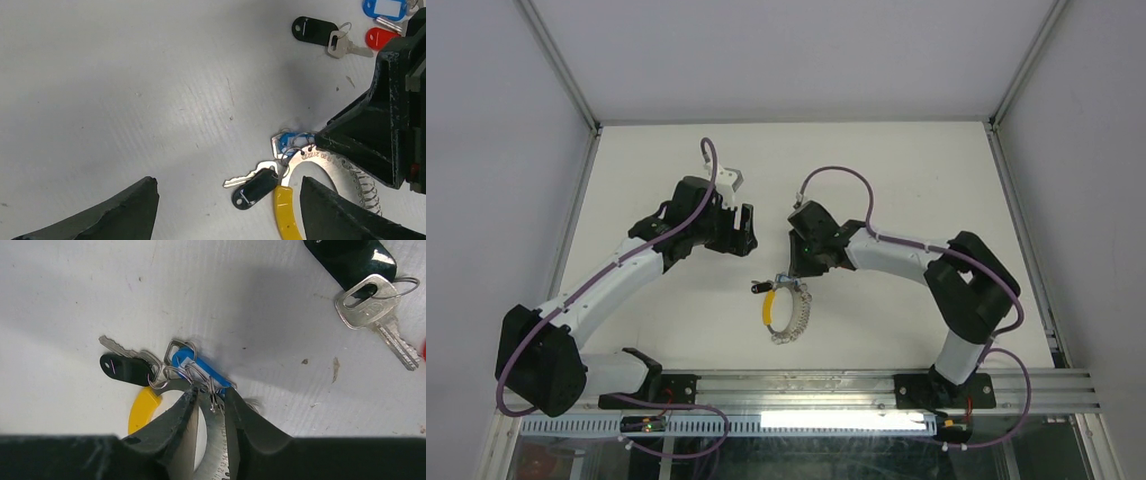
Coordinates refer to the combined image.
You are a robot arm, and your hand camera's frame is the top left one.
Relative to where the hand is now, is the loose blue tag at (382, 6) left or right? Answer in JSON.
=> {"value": "right"}
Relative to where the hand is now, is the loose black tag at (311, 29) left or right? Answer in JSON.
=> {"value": "right"}
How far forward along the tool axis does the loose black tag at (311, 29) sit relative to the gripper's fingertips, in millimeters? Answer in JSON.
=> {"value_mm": 184}
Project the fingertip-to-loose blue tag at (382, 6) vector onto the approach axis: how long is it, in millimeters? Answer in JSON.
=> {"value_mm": 218}
